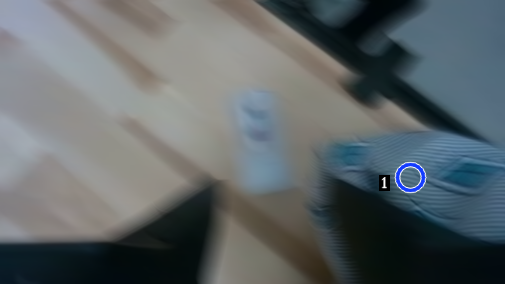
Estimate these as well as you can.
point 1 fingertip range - 5cm
